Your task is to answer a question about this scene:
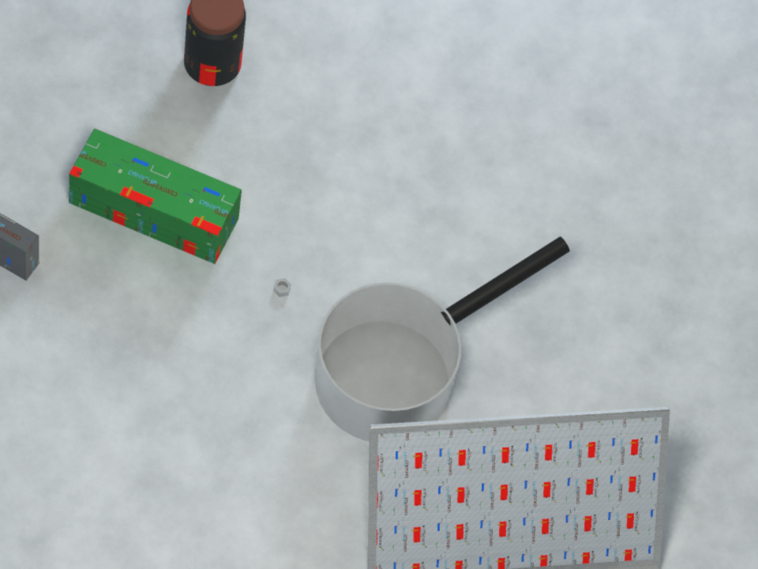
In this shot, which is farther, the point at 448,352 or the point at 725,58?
the point at 725,58

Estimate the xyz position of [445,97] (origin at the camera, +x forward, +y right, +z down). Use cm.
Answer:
(422.9, 8.4, -23.6)

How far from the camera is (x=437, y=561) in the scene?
3.891 metres

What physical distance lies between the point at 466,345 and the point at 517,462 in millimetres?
265

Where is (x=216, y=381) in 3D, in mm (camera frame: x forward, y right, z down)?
(4014, -195, 116)

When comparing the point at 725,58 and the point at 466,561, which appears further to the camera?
the point at 725,58

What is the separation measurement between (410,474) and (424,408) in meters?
0.127

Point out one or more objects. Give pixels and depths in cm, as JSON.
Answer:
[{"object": "jar", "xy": [214, 40], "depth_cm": 410.5}, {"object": "nut", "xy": [282, 283], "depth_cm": 407.8}]

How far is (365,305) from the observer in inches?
158.37

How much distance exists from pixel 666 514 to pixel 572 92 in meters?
0.590

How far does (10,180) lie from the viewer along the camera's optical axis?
162.12 inches

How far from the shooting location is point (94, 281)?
406.2 centimetres

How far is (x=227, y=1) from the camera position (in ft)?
13.475

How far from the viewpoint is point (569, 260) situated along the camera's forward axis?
4.134m

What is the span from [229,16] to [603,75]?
1.651 feet

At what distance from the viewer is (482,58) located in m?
4.261

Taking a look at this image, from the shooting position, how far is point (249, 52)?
13.893ft
